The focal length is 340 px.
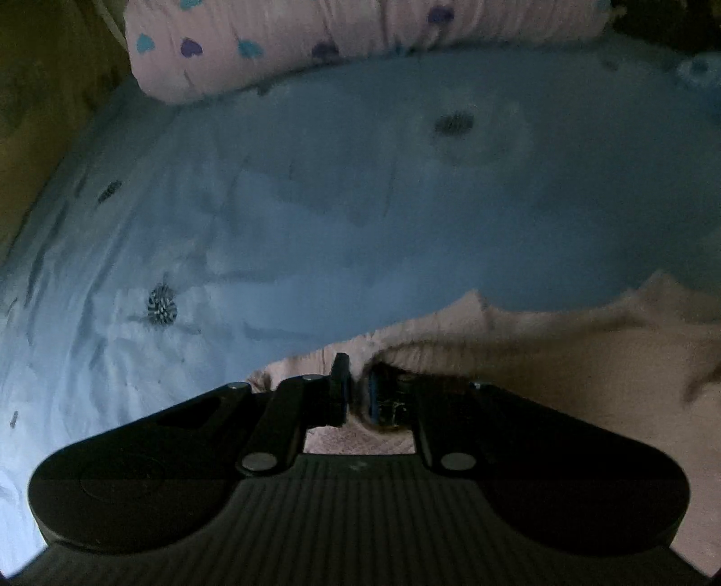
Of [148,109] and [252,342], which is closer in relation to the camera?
[252,342]

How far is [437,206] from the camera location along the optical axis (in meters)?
0.276

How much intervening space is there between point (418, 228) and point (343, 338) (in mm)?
107

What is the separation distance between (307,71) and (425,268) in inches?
17.31

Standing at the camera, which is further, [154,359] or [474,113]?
[474,113]

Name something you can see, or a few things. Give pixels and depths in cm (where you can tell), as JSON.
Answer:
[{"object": "brown wall", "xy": [40, 112]}, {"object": "pale pink ribbed knit garment", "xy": [563, 360]}, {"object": "blue bedsheet", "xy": [360, 203], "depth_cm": 30.1}]

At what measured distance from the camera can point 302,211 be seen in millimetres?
314

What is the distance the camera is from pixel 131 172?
1.631ft

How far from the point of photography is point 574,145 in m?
0.274

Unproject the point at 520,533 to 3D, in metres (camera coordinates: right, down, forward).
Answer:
(0.027, 0.041, 0.042)

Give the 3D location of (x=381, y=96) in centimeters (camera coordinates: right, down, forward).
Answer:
(2.9, -25.2, 39.2)

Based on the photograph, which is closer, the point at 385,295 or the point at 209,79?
the point at 385,295

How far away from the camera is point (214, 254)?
31.8cm

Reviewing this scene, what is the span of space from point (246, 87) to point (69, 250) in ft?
1.419

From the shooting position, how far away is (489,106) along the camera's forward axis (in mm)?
335

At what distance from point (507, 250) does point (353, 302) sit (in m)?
0.123

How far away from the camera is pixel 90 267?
0.382 m

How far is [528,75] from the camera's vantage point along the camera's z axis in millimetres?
358
